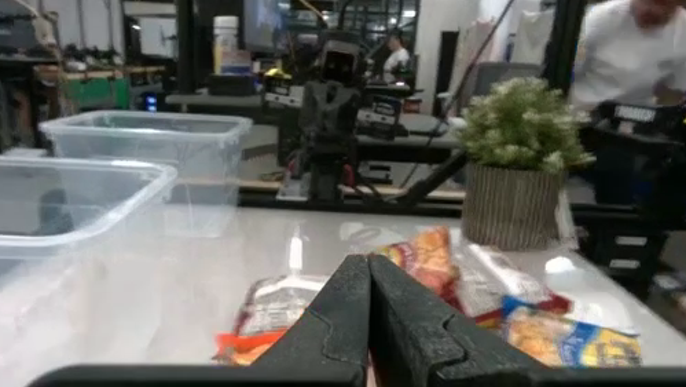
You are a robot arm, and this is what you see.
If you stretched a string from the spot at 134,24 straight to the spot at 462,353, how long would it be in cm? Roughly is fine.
Approx. 620 centimetres.
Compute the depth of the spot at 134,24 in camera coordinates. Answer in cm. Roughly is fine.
Approx. 532 centimetres.
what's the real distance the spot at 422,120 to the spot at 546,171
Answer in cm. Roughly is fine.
Approx. 82 centimetres.
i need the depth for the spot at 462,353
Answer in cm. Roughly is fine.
Approx. 6 centimetres.
